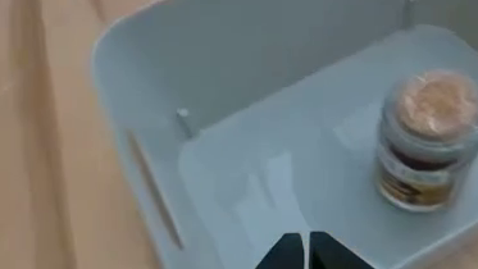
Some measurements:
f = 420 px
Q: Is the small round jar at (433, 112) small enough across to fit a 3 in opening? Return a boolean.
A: True
